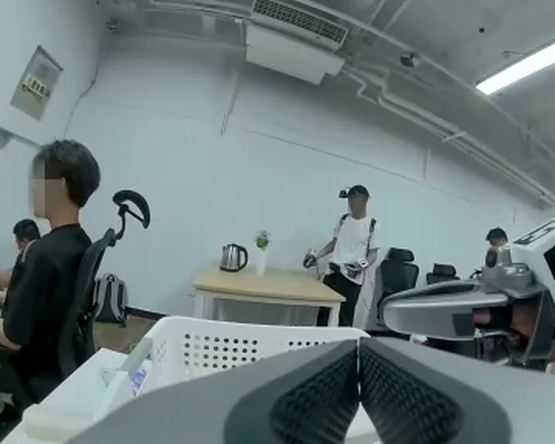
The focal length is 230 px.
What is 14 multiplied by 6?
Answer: 14 multiplied by 6 is 84.
Ranking the spot at [534, 191] and the basket at [207, 344] by distance from the camera, which comes out farther?
Answer: spot at [534, 191]
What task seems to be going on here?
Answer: Someone wearing a headset and holding controllers appears to be teleoperating you near a white basket.
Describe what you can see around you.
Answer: You are in a room with pale walls, exposed ceiling pipes and several office chairs, with your gripper over a white perforated basket. A person in a white shirt stands by a light wooden table, and others are sitting at the sides. Part of another robot arm is visible on the right.
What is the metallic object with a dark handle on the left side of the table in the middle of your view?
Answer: It is an electric kettle.
